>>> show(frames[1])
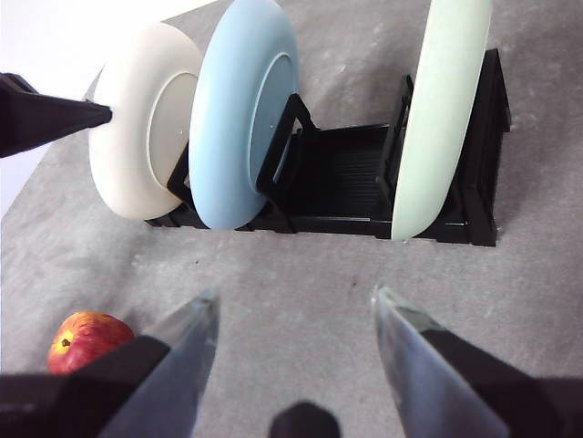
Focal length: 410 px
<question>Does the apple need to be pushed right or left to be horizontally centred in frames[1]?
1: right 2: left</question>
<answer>1</answer>
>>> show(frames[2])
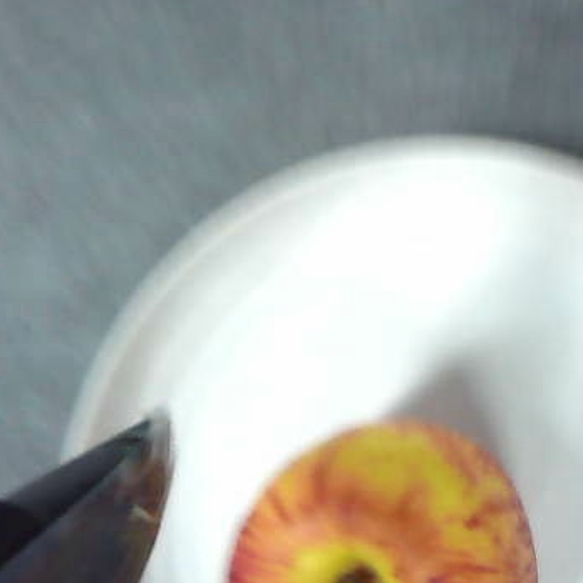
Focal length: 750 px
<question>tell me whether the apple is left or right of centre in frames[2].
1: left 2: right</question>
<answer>2</answer>
